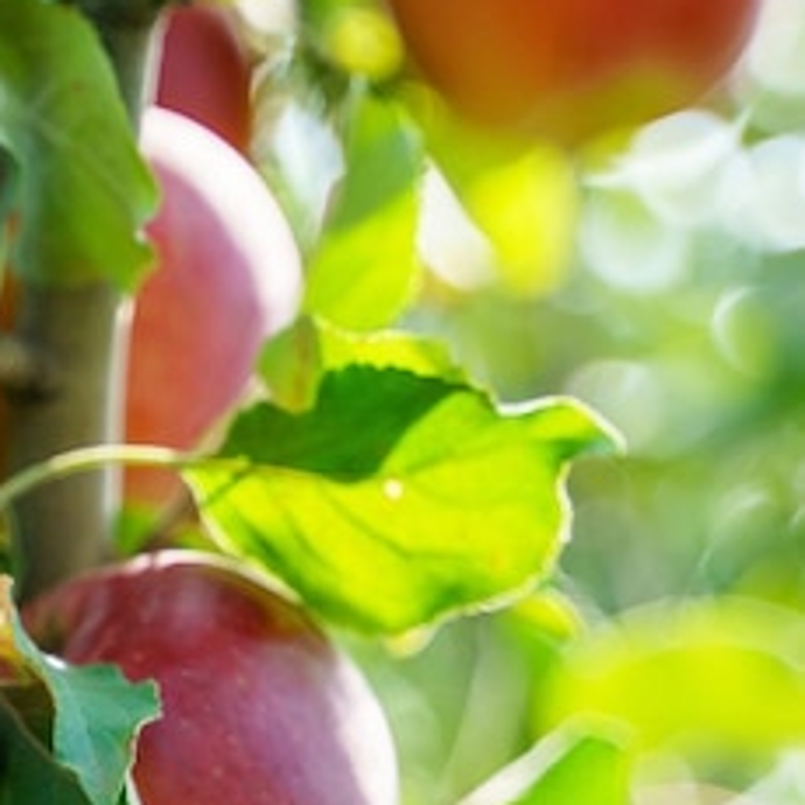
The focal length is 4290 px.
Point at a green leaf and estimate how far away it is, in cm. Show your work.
Pixel: (397, 488)
Edges: (197, 495), (610, 439)
Size in the image = √((610 - 197)² + (495 - 439)²) = 417 px
Physical size ≈ 6.1 cm
Distance = focal length × physical size / size in the image = 4290 × 6.1 / 417 = 62.8 cm
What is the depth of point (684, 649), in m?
0.872
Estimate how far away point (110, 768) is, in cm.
54.7
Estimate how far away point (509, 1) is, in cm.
86.7
